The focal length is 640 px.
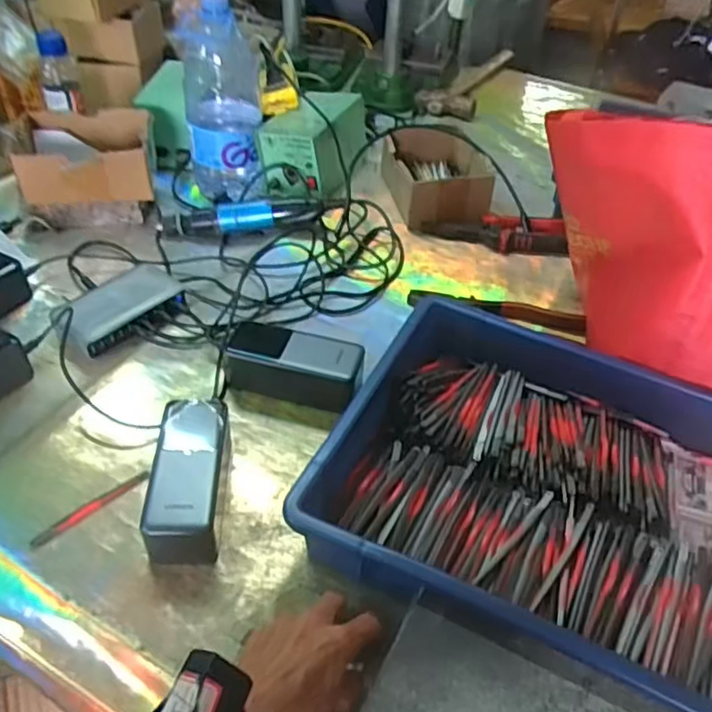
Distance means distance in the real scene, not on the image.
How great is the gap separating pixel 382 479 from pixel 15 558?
11.41 inches

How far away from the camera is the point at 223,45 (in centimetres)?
76.7

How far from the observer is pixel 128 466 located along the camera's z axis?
0.551 m

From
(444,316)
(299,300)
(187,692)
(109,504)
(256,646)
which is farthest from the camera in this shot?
(299,300)

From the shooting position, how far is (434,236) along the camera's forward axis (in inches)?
32.47

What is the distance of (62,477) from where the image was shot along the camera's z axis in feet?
1.765

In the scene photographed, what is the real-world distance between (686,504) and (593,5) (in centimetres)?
197.4

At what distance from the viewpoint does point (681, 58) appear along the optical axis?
58.71 inches

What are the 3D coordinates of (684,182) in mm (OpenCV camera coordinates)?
(260, -137, 505)

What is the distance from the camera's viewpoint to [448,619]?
42.3 centimetres

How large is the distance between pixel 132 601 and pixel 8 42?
1.177m

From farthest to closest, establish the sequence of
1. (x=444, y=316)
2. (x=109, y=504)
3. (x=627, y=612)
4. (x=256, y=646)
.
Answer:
(x=444, y=316), (x=109, y=504), (x=627, y=612), (x=256, y=646)

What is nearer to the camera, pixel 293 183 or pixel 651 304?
pixel 651 304

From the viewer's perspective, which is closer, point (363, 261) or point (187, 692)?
point (187, 692)

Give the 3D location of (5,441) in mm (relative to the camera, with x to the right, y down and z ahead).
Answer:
(-316, 77, 576)

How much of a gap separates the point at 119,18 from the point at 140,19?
0.044 meters

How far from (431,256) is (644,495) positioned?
1.262ft

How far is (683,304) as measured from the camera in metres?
0.533

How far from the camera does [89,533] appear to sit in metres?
0.508

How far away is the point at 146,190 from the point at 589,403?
22.56 inches

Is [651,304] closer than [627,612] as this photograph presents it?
No

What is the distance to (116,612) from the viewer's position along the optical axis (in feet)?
1.538

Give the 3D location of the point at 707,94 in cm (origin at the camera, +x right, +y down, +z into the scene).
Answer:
(56.9, -42.4, 103.2)
